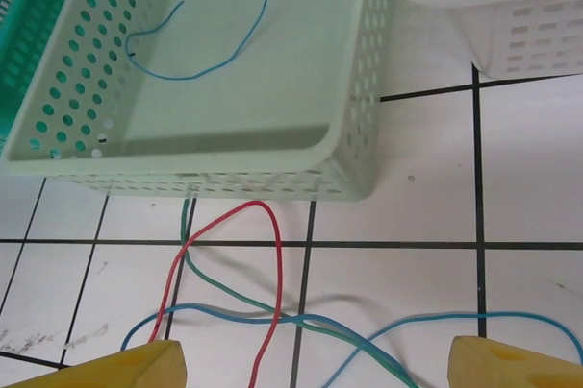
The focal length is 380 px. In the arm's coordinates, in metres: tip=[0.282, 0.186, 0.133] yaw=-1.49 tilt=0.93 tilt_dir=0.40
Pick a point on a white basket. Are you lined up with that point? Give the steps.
White basket: at (535, 29)
Where the gripper would land if lowered straight down: (408, 366)
Offset right in the picture ≈ 0.082 m
Offset up in the picture ≈ 0.132 m
Picture right, in the arm's axes = (cos(yaw), sin(yaw)) = (cos(-1.49), sin(-1.49)) = (0.081, -0.997)
Picture up, in the arm's axes = (-sin(yaw), cos(yaw)) = (0.997, 0.081)
Move = offset right × picture right + offset up × picture up = 0.082 × (0.081, -0.997) + 0.132 × (0.997, 0.081) = (0.138, -0.071) m
Goal = tip + move = (0.282, 0.186) + (0.138, -0.071) = (0.420, 0.115) m
Length of the move = √(0.138² + (-0.071)²) = 0.155 m
Lined up (within 0.02 m)? 0.155 ≥ 0.02, so no
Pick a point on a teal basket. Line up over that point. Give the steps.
Teal basket: at (31, 7)
Where the gripper would land if lowered straight down: (408, 366)
Offset right in the picture ≈ -0.241 m
Offset up in the picture ≈ 0.268 m
Picture right, in the arm's axes = (cos(yaw), sin(yaw)) = (cos(-1.49), sin(-1.49)) = (0.081, -0.997)
Picture up, in the arm's axes = (-sin(yaw), cos(yaw)) = (0.997, 0.081)
Move = offset right × picture right + offset up × picture up = -0.241 × (0.081, -0.997) + 0.268 × (0.997, 0.081) = (0.248, 0.262) m
Goal = tip + move = (0.282, 0.186) + (0.248, 0.262) = (0.530, 0.448) m
Length of the move = √(0.248² + 0.262²) = 0.361 m
Lined up before the move (within 0.02 m)? 0.361 ≥ 0.02, so no
